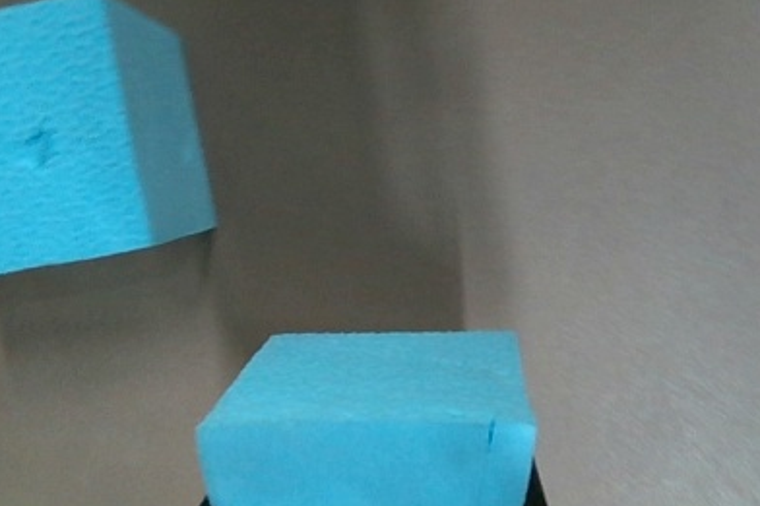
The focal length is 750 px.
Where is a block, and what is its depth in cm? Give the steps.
Location: (31, 130)
Edges: (4, 9), (52, 262)
Apparent span = √((52 - 4)² + (262 - 9)²) = 258 px
Physical span ≈ 5.9 cm
Distance = focal length · physical span / apparent span = 750 · 5.9 / 258 = 17.2 cm
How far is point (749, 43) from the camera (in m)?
0.214
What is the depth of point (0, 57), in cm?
17.1
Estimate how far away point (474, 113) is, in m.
0.222
